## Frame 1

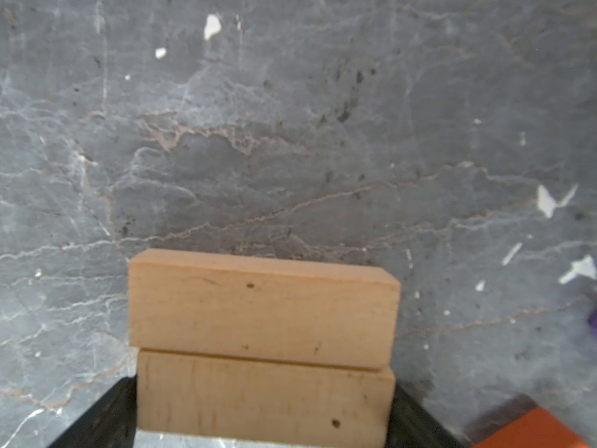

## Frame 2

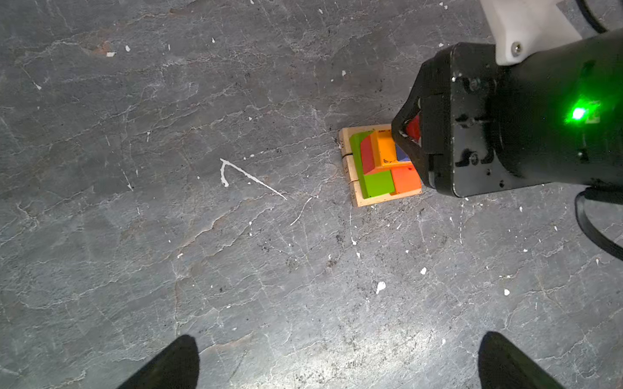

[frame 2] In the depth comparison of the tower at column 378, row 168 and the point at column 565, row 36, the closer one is the point at column 565, row 36.
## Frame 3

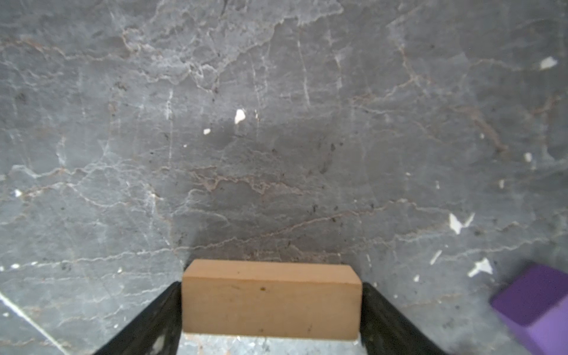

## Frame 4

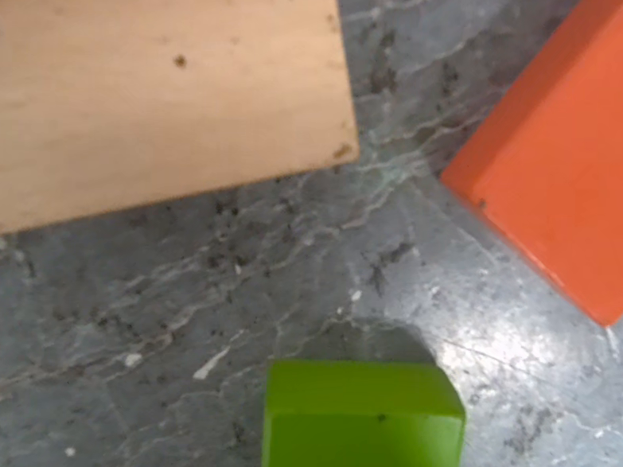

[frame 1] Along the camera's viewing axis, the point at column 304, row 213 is 3.5 in out.
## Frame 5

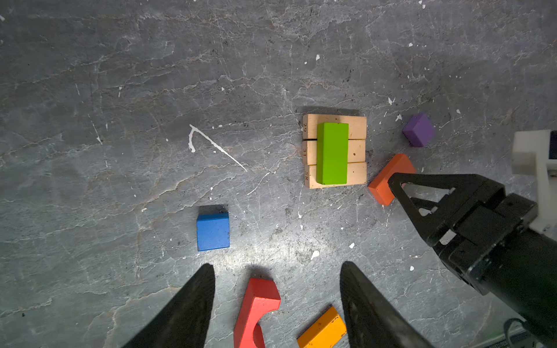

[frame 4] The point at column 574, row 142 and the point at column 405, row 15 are 1.1 in apart.
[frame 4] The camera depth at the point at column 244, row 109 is 2.5 in.
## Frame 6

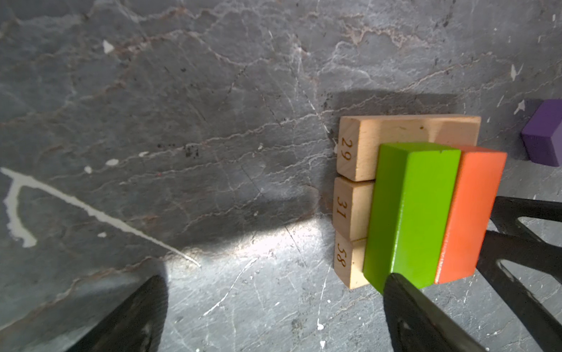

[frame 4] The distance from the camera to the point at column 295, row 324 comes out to 3.4 in.
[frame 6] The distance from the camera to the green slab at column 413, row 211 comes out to 3.9 in.
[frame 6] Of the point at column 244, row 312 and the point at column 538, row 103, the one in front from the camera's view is the point at column 244, row 312.
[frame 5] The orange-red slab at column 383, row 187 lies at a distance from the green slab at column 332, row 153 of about 3.6 in.
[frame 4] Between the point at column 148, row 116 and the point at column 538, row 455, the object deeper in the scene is the point at column 538, row 455.
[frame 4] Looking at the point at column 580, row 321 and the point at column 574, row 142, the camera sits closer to the point at column 574, row 142.
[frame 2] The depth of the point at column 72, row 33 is 10.6 in.
